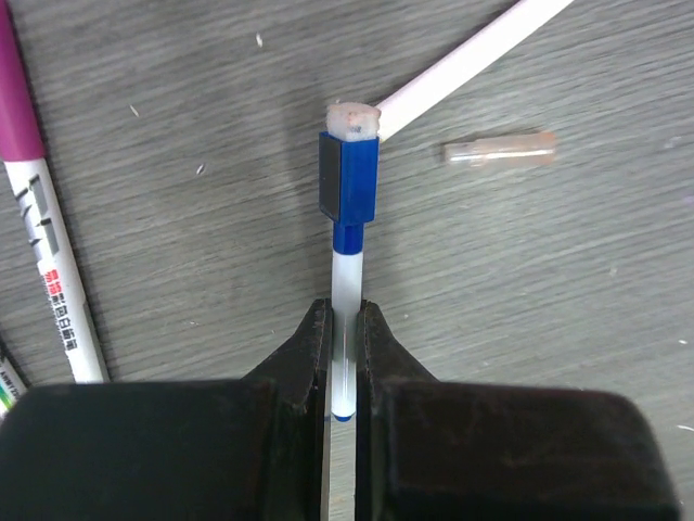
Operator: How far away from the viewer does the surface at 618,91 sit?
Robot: about 13.3 cm
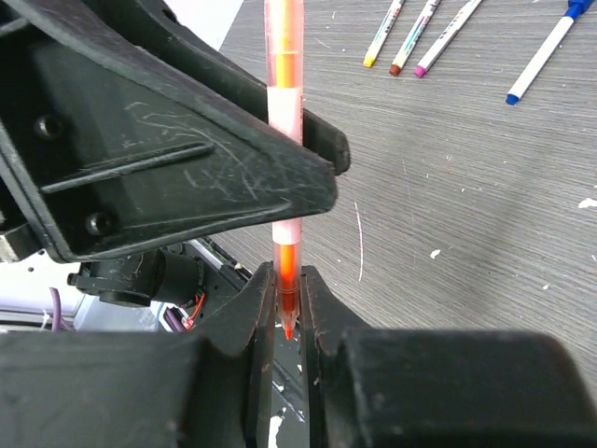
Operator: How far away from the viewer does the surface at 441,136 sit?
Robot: about 32.5 cm
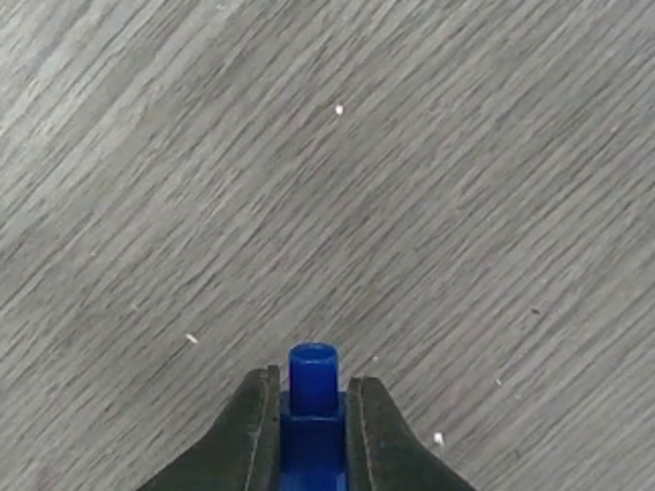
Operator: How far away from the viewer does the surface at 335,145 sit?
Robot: about 15.8 cm
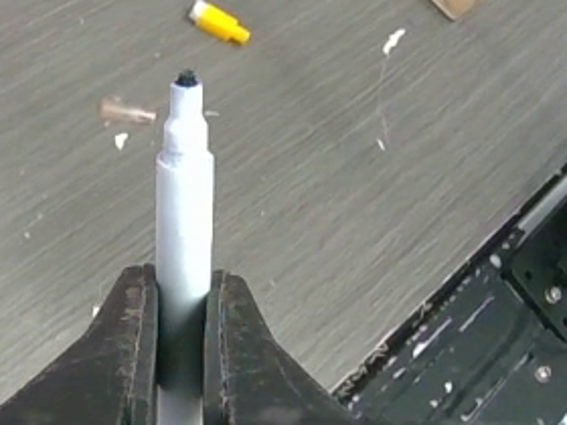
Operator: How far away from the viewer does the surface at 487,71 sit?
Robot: about 62.7 cm
